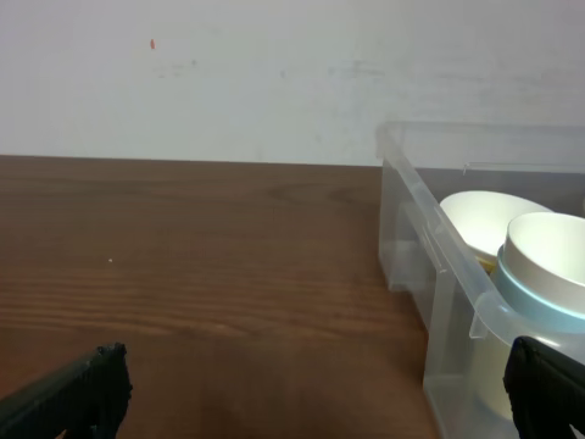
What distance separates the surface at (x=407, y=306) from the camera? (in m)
0.350
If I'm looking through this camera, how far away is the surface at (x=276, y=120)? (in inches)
22.8
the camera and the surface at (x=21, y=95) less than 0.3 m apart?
No.
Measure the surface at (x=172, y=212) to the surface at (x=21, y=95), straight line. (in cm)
30.4
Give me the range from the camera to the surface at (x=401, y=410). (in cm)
26.4
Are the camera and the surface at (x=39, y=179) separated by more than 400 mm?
Yes.
